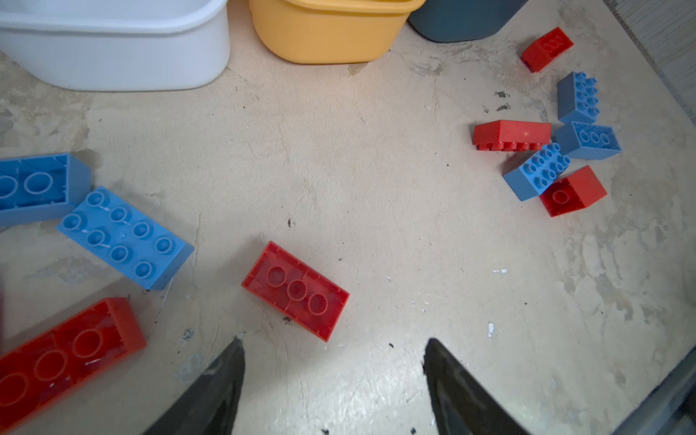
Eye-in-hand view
Tell me how much more distant the table at (x=376, y=189) is than the upturned red brick at (x=295, y=290). Measure in millimeters. Digits only.
=> 55
am i right that the surface at (x=146, y=285) is further from camera than the surface at (x=583, y=133)
=> No
In this picture, how far from the camera is the surface at (x=161, y=388) in millimeters? Digits only.
=> 146
Taking the surface at (x=552, y=408) as the reference, how far behind it is the surface at (x=241, y=18) in depth in millimeters? Digits only.
=> 42
How much is the distance from the upturned red brick at (x=295, y=290) to the table at (x=376, y=189) in millimeters? Digits only.
=> 108
Please report the distance between the lens and the surface at (x=507, y=356). Measure in millimeters. Digits only.
=> 200
Find the depth of the surface at (x=476, y=274). Measure in millimeters. Digits only.
=> 216
how far away is the surface at (x=146, y=285) from the surface at (x=161, y=388)
Measure in millimeters. Digits only.
=> 59
